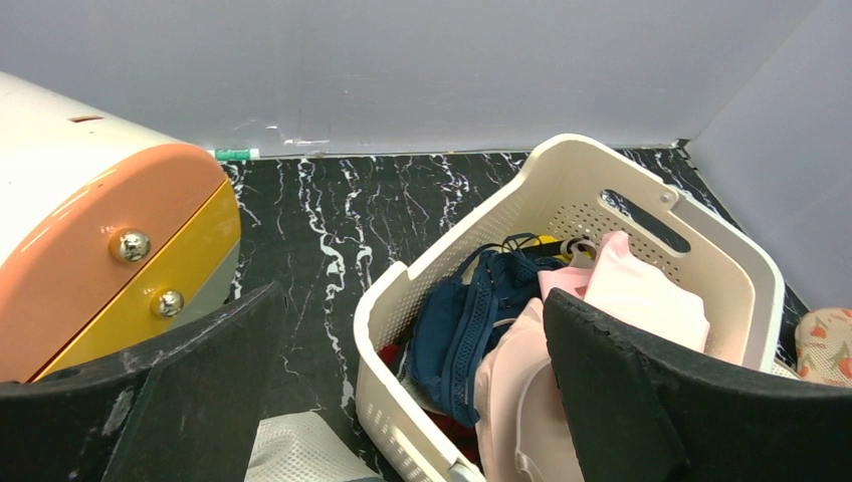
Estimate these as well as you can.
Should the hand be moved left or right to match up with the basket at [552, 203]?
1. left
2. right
2.
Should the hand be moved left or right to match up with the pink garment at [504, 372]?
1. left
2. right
2.
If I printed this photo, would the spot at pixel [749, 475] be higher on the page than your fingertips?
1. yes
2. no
2.
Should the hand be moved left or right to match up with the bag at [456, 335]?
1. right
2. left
1.
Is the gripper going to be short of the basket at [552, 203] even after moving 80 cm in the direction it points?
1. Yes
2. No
2.
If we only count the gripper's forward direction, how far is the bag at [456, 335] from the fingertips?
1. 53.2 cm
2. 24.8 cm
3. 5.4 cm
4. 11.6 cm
4.
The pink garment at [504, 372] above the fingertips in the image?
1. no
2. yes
1.
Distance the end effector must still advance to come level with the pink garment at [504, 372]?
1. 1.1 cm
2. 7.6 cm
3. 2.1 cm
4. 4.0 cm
2.
